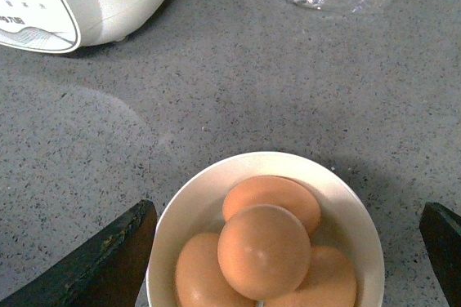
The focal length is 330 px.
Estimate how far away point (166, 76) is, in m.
0.295
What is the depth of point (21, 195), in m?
0.242
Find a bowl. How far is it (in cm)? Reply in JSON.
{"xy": [194, 211], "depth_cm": 18.8}
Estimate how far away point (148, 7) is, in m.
0.301
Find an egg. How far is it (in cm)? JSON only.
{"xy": [265, 248], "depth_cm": 13.0}
